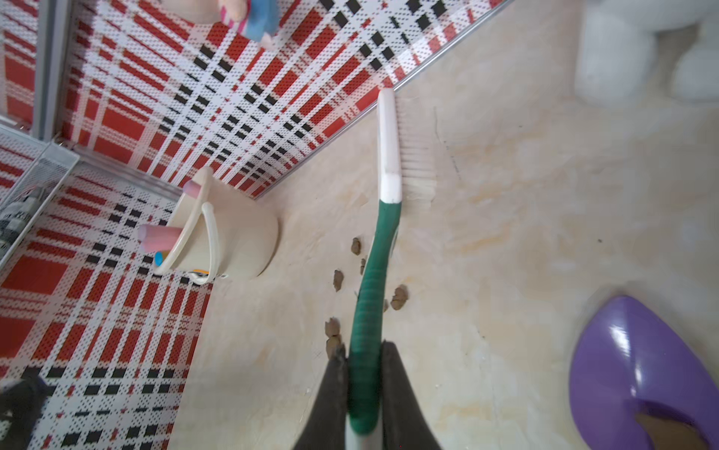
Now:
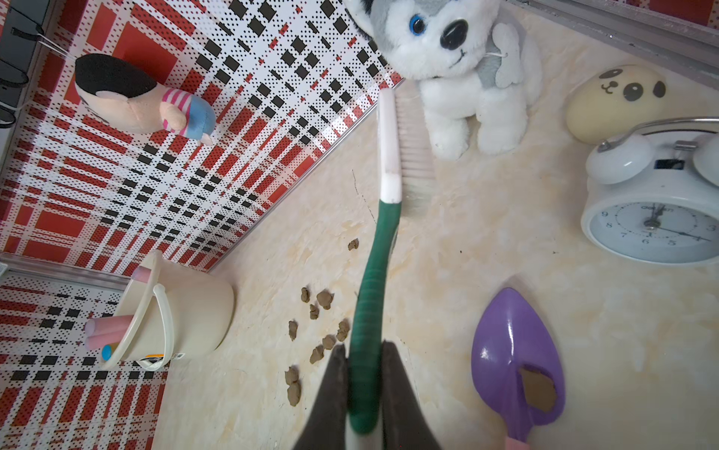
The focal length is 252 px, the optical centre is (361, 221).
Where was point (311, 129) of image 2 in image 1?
[386, 51]
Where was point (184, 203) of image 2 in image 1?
[238, 122]
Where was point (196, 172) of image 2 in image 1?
[251, 88]
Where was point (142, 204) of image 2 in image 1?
[196, 116]
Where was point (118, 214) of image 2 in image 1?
[174, 123]
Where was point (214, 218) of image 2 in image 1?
[265, 144]
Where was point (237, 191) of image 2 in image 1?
[292, 118]
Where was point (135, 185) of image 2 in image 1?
[190, 92]
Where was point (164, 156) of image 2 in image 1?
[220, 63]
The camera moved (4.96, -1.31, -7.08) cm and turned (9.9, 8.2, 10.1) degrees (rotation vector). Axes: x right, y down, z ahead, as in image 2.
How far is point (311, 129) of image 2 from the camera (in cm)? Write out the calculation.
Match in image 1: (386, 51)
Lens distortion: small, but non-square pixels can throw off triangulation
Depth ≈ 61.4 cm
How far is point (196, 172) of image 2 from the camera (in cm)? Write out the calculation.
Match in image 1: (251, 88)
Lens distortion: small, but non-square pixels can throw off triangulation
Depth ≈ 60.9 cm
